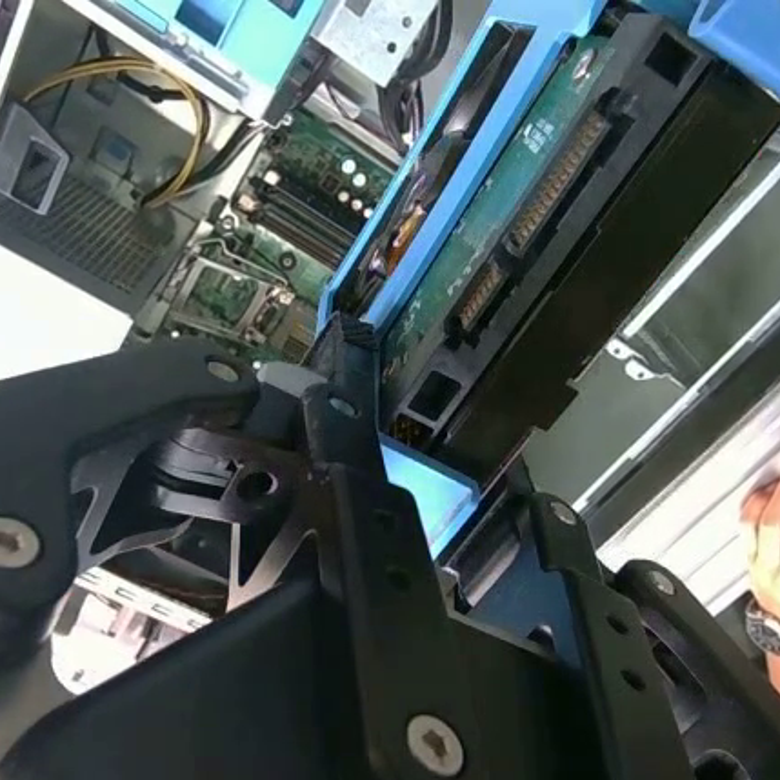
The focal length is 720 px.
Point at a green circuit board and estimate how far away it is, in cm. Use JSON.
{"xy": [528, 153], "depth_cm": 12.1}
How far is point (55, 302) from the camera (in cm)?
32.3
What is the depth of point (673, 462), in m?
0.348
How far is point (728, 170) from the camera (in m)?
0.107
